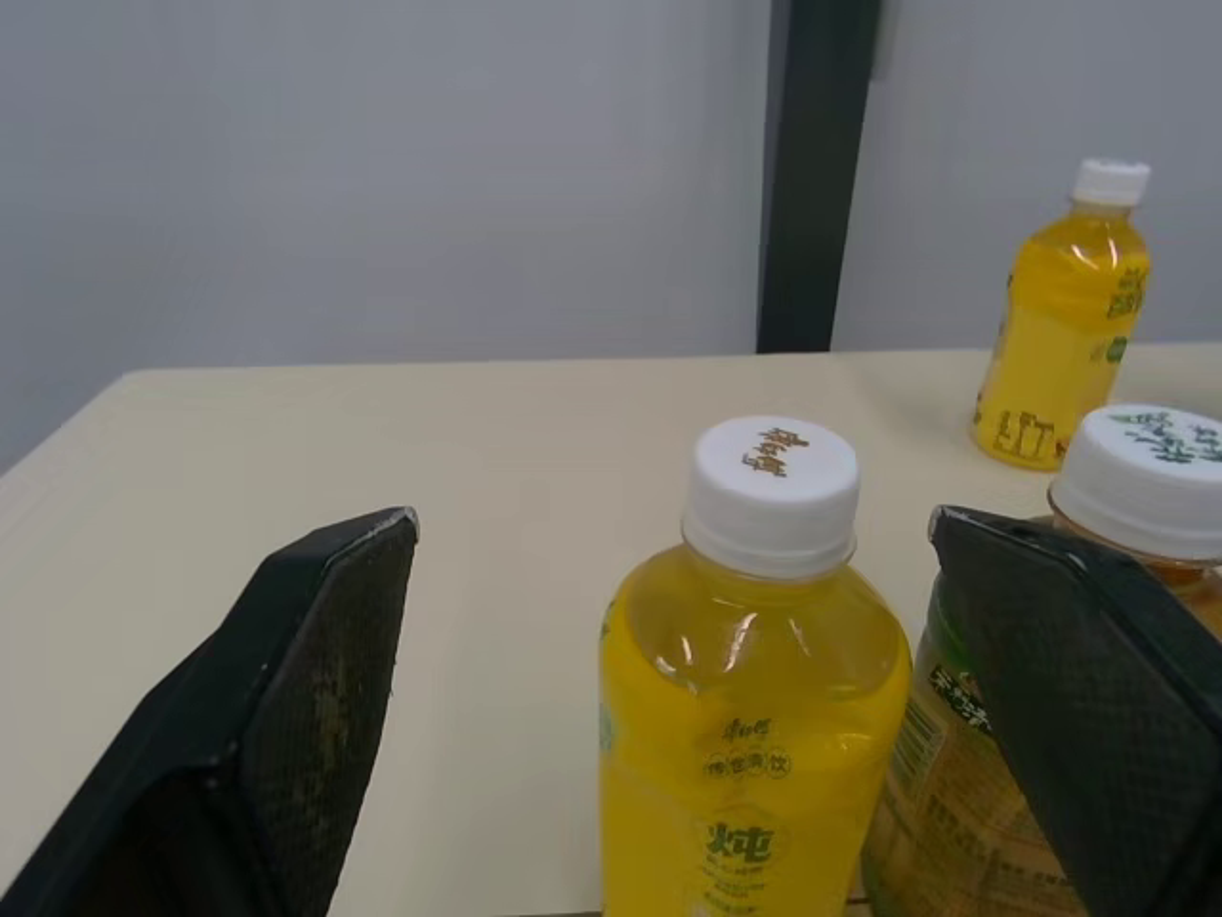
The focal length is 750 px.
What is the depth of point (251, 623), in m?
0.066
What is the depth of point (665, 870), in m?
0.155
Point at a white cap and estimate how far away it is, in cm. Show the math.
Location: (770, 511)
Opposite edges: (689, 488), (856, 507)
Size in pixels = √((856 − 689)² + (507 − 488)²) = 168 px
Actual size ≈ 2.7 cm
Depth = focal length × actual size ÷ size in pixels = 750 × 2.7 ÷ 168 = 12.1 cm
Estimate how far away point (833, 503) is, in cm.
11.9
